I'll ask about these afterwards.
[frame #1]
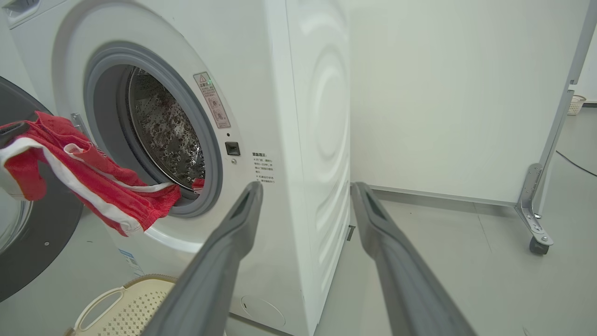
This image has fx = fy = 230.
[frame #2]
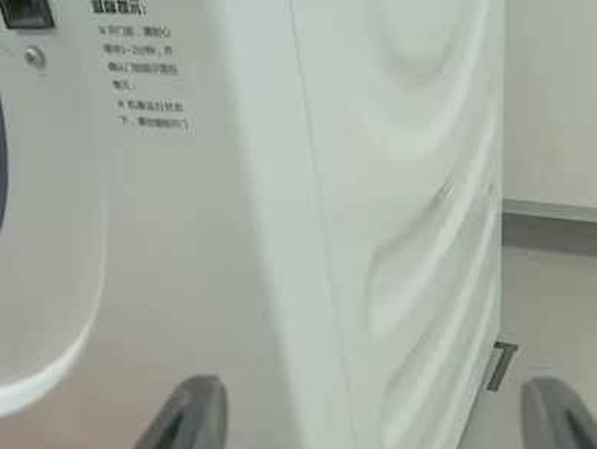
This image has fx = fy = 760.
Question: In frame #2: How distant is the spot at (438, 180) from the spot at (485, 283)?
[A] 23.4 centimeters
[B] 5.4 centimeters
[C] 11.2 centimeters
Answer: [A] 23.4 centimeters

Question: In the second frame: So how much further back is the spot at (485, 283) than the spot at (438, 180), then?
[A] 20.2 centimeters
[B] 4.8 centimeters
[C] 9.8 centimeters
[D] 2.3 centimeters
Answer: [A] 20.2 centimeters

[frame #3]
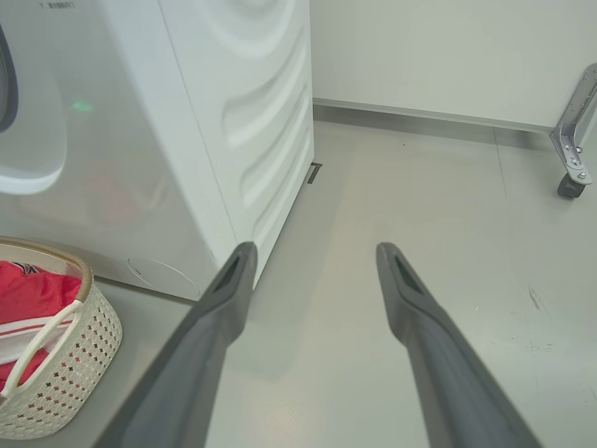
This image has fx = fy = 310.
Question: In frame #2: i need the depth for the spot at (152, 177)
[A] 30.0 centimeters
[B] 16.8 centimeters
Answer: [A] 30.0 centimeters

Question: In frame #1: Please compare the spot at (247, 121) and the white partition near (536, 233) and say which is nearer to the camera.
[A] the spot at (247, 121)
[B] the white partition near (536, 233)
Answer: [A] the spot at (247, 121)

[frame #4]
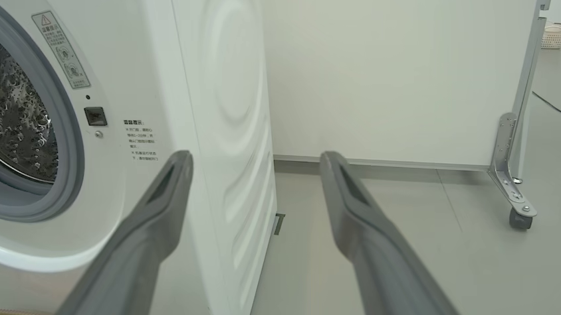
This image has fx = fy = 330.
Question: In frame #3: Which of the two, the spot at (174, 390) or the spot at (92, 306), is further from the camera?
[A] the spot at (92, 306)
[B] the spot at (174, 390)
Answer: [A] the spot at (92, 306)

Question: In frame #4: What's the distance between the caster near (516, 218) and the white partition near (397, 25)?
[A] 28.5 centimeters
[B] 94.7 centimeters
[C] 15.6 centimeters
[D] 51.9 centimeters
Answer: [D] 51.9 centimeters

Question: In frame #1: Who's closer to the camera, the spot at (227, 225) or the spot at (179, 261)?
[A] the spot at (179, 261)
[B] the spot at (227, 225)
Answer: [B] the spot at (227, 225)

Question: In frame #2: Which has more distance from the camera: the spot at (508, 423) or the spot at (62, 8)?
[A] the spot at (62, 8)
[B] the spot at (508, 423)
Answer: [B] the spot at (508, 423)

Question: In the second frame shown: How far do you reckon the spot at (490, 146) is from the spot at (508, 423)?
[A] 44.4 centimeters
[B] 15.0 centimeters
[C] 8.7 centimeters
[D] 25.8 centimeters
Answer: [D] 25.8 centimeters

